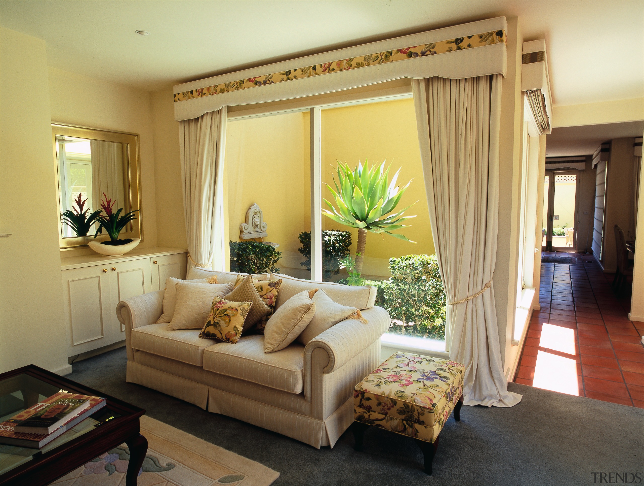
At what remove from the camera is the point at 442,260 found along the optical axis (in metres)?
2.91

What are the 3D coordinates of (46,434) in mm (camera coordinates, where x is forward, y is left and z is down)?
(1688, 1169, 813)

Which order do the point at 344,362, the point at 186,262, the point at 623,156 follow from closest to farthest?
the point at 344,362
the point at 186,262
the point at 623,156

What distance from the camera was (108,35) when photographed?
2949 mm

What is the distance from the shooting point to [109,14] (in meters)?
2.63

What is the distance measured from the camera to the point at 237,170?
4.10 metres

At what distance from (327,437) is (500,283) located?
1553 mm

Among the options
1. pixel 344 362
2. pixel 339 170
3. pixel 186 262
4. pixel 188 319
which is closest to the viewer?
pixel 344 362

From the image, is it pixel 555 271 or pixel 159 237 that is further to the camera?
pixel 555 271

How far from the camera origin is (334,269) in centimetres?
358

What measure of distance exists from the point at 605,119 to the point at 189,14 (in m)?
4.98

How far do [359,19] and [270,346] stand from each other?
2235 millimetres

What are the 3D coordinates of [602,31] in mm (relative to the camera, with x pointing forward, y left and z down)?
(2834, -1998, -1503)

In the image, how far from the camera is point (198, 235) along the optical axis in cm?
411

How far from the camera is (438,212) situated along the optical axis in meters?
2.88

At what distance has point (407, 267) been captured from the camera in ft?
10.6

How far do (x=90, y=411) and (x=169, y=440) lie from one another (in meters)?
0.65

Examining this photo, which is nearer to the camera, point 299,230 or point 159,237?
point 299,230

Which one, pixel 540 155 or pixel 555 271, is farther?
pixel 555 271

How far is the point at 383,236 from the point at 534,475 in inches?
74.3

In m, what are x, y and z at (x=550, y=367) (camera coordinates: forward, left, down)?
(3.47, -2.00, 1.09)

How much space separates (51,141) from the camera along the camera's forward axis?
3.34 m

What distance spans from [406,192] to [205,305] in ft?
5.97
